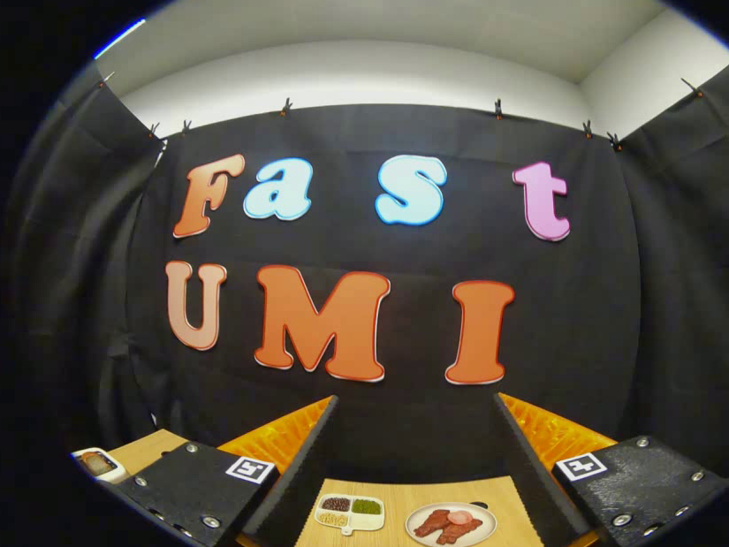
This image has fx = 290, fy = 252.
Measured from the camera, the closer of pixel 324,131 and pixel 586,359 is pixel 586,359.
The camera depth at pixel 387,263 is 74.7 cm.
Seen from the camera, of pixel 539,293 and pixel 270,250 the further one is pixel 270,250.
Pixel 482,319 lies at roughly 68.3 cm from the camera.
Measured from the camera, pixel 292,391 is 69.4 cm away.
